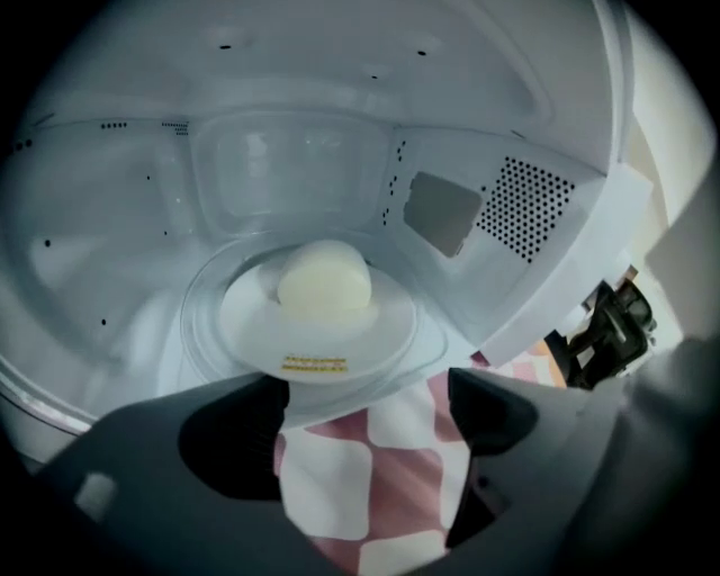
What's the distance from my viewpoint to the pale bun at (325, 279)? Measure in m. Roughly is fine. Roughly 0.15 m.
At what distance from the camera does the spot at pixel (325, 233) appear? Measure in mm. Somewhere near 261 mm.
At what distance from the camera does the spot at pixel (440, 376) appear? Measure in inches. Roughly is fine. I'd estimate 7 in.
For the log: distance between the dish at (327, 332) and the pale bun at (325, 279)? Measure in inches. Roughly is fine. I get 2 in.
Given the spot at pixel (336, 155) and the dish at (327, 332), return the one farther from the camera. It would be the spot at pixel (336, 155).
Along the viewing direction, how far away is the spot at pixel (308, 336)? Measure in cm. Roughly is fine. About 14 cm.
